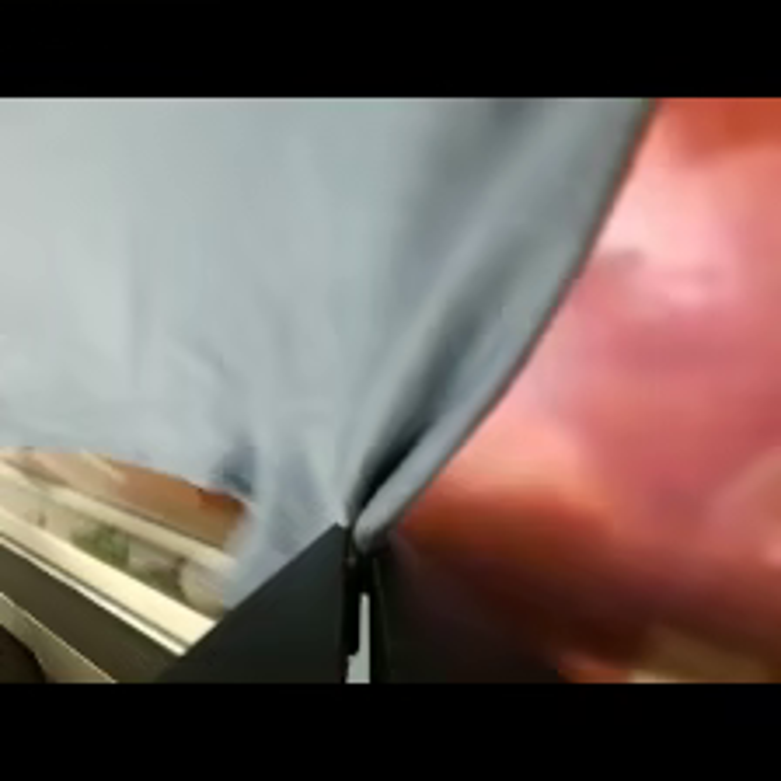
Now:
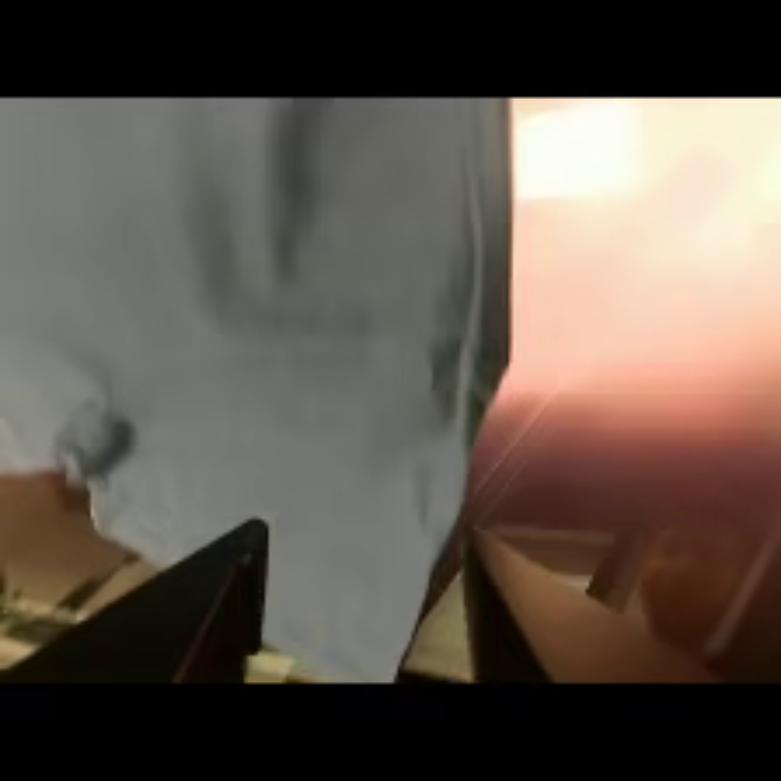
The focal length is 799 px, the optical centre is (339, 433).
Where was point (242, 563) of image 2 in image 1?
on the gripper
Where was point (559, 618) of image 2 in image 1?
on the gripper
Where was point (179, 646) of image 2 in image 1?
on the gripper
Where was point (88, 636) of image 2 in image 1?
on the gripper
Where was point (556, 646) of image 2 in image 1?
on the gripper
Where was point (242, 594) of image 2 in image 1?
on the gripper
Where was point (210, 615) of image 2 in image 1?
on the gripper
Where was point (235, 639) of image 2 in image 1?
on the gripper
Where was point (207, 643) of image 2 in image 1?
on the gripper
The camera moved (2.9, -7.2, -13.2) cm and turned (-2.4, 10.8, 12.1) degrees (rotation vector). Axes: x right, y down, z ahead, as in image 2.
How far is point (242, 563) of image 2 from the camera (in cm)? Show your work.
Same point in image 1: it moves with the camera, so can't triangulate
Depth ≈ 14.0 cm
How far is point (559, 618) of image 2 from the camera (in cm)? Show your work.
Same point in image 1: it moves with the camera, so can't triangulate
Depth ≈ 11.9 cm
